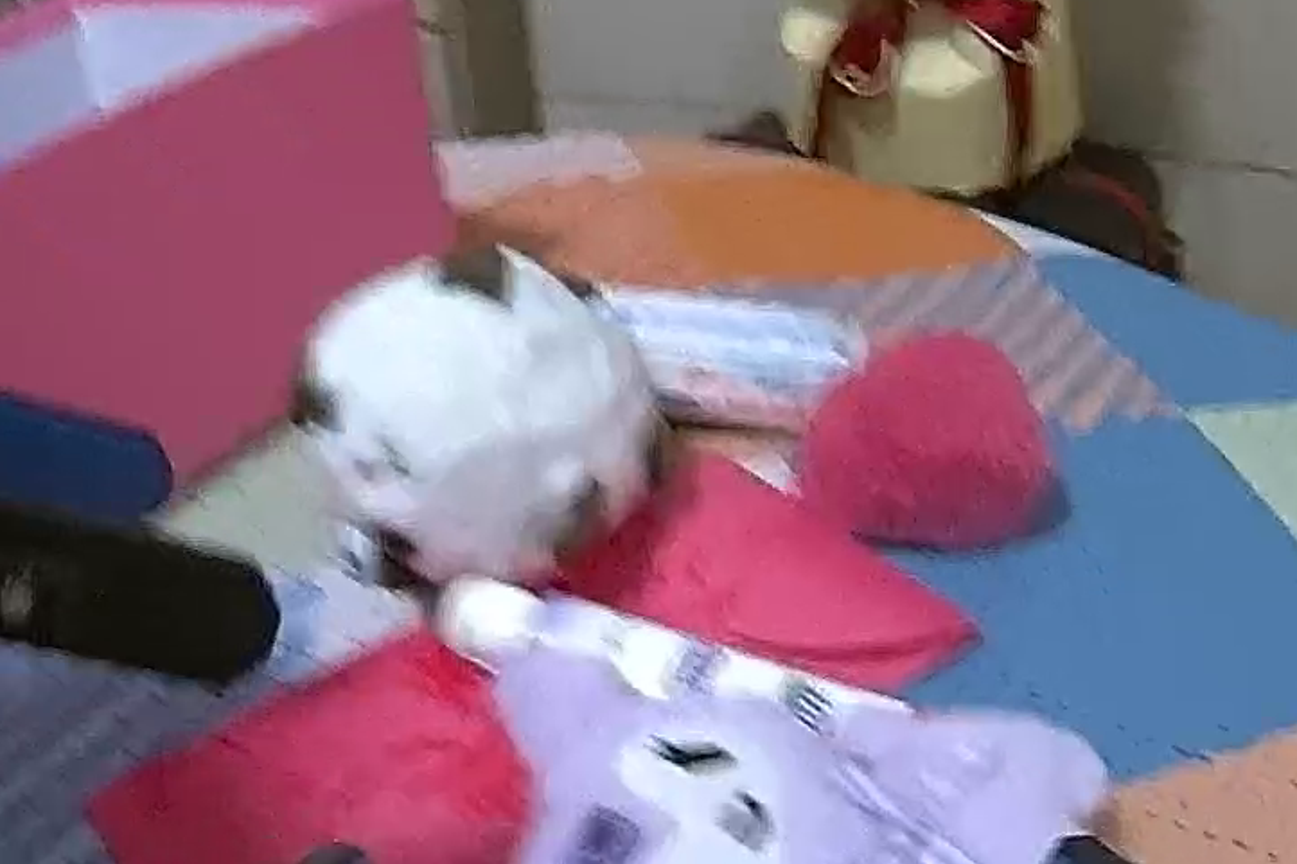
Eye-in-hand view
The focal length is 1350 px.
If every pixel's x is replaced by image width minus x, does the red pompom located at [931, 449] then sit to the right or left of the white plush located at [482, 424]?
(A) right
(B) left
B
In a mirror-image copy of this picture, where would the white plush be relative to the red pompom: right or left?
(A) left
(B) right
B
